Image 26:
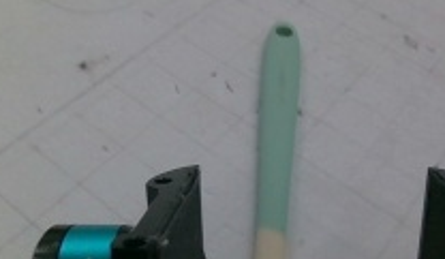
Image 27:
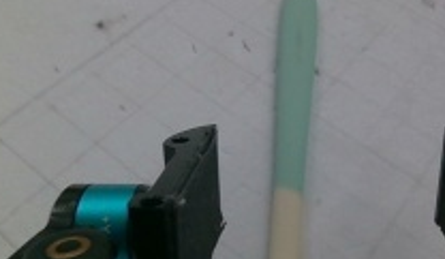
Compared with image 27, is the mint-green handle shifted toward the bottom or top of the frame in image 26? Bottom
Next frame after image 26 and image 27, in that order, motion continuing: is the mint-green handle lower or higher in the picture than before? Higher
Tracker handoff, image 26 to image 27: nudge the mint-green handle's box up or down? Up
